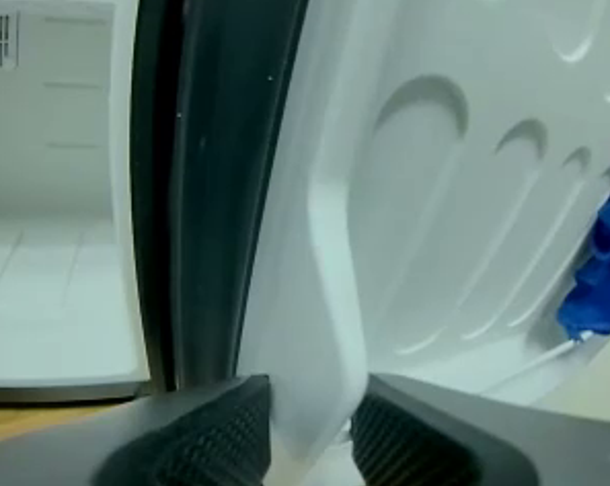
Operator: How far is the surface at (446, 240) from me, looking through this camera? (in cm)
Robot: 13.7 cm.
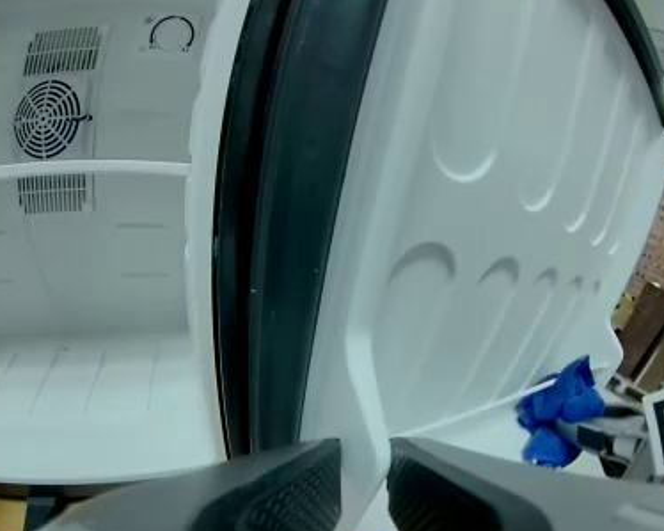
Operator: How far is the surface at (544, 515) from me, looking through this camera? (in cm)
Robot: 3.2 cm.
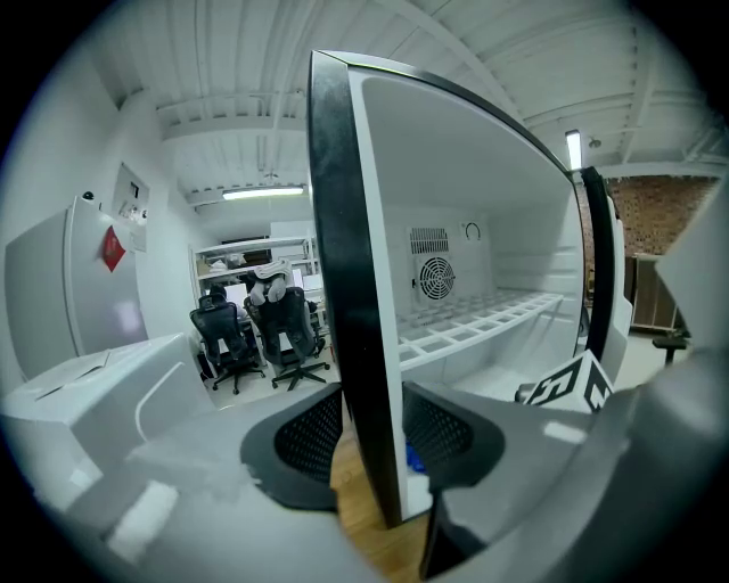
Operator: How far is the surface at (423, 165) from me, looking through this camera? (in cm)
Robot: 15.0 cm.
